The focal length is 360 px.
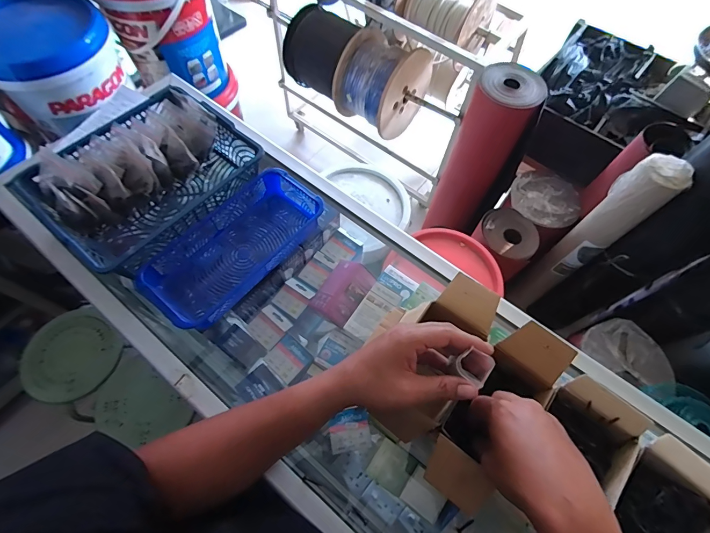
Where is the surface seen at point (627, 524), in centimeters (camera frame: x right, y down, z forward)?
(26.4, 24.9, 34.4)

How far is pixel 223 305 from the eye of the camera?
0.476 meters

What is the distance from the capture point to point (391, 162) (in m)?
2.138

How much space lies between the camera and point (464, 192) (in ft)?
4.873

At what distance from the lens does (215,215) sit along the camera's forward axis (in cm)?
54.3

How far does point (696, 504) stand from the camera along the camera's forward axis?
1.171ft

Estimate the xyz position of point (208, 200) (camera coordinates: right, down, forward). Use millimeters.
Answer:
(-217, -98, 524)

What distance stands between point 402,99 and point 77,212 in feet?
3.951

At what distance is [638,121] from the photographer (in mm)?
1266

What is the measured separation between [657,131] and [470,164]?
1.815 ft

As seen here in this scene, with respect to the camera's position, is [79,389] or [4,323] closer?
[79,389]

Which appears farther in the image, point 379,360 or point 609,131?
point 609,131

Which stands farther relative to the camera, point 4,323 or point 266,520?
point 4,323

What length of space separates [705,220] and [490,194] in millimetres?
648

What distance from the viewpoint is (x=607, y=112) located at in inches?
50.56

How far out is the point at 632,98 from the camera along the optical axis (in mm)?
1298

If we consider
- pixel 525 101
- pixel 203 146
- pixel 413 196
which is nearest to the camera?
pixel 203 146

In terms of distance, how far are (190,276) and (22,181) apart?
267 mm

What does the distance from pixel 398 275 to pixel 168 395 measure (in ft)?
2.842

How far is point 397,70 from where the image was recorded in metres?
1.255

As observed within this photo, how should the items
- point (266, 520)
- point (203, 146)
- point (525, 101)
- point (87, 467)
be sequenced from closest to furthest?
point (87, 467) < point (266, 520) < point (203, 146) < point (525, 101)

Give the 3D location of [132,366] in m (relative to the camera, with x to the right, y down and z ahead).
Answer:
(-0.687, 0.308, 1.099)

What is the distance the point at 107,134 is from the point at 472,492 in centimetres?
69.9
